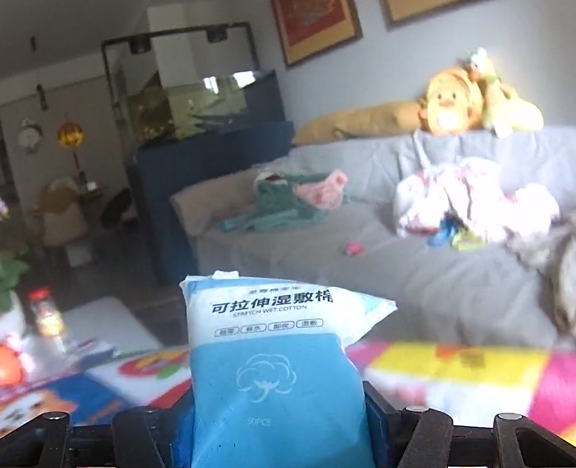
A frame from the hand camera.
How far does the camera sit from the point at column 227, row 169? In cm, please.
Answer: approx. 233.7 cm
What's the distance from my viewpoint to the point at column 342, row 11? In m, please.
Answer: approx. 1.908 m
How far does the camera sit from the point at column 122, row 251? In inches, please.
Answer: approx. 157.1 in
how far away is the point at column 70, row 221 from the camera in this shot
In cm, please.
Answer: approx. 348.5 cm
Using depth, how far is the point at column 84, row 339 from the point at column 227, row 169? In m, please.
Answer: approx. 1.463 m
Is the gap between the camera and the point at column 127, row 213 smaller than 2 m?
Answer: no
